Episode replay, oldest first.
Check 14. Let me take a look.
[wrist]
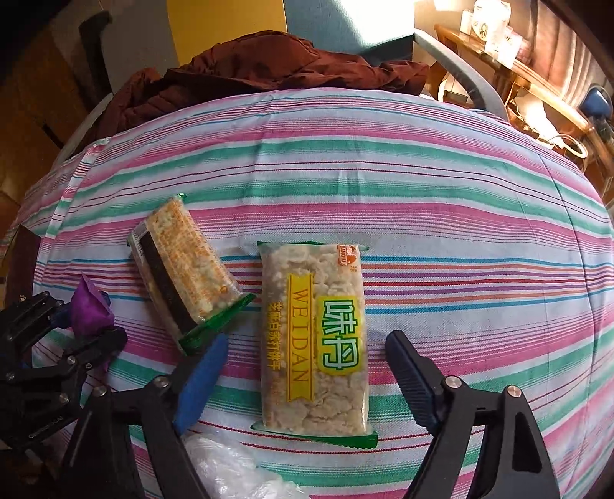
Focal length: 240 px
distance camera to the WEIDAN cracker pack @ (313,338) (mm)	102
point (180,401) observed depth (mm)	61
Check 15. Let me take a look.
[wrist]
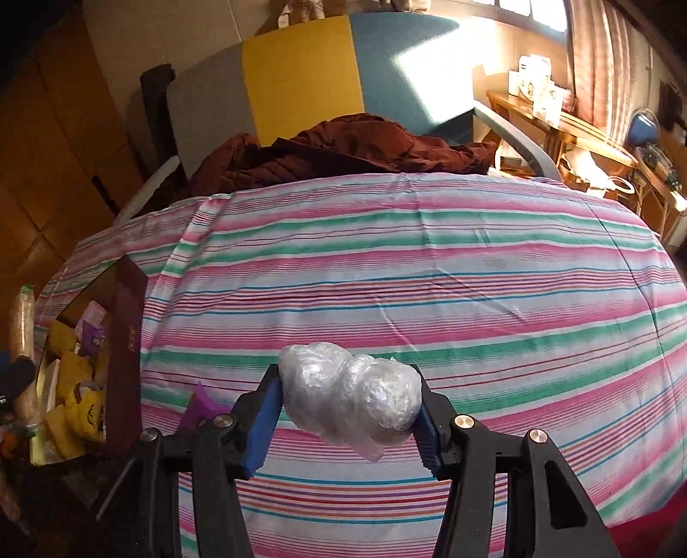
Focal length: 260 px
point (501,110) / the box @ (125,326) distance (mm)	1355
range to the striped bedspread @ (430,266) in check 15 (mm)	254
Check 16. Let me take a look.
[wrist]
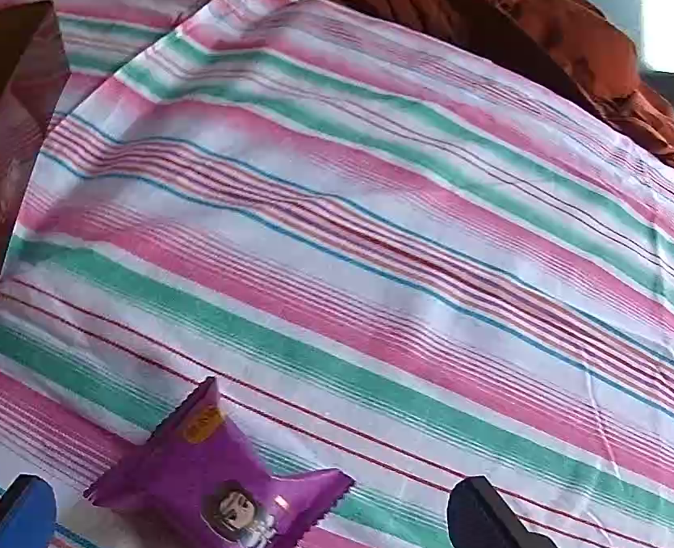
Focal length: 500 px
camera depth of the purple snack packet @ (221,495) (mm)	123
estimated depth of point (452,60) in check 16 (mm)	343
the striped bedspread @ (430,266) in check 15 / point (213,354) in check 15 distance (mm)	230
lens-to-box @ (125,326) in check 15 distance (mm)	225
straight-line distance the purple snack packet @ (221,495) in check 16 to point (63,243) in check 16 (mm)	135
